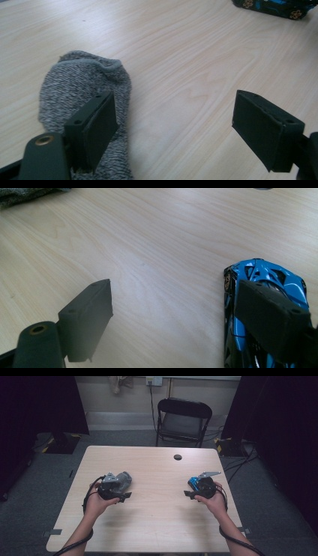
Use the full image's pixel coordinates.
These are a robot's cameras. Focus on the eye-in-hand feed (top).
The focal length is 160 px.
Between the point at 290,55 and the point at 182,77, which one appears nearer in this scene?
the point at 182,77

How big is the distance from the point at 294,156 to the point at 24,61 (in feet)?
0.94

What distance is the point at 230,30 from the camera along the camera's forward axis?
285 mm

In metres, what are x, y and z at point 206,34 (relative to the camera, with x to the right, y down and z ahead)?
(0.079, -0.095, 0.274)

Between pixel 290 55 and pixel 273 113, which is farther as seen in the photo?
pixel 290 55

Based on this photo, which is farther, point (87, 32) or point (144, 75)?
point (87, 32)

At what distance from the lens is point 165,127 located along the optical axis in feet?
0.59

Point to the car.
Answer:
(274, 7)

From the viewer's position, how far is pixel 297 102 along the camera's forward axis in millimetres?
211

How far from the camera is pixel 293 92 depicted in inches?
8.61

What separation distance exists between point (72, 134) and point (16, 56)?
23.2 centimetres

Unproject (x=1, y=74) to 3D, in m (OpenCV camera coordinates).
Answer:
(-0.198, -0.019, 0.202)

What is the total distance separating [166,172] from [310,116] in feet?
0.63

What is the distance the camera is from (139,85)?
0.21 meters

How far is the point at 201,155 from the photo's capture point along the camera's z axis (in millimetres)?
167

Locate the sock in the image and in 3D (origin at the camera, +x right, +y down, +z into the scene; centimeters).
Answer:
(79,86), at (-7.4, -0.3, 14.9)

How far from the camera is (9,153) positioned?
0.510 ft

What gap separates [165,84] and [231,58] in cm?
11.5

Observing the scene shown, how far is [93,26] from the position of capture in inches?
10.44
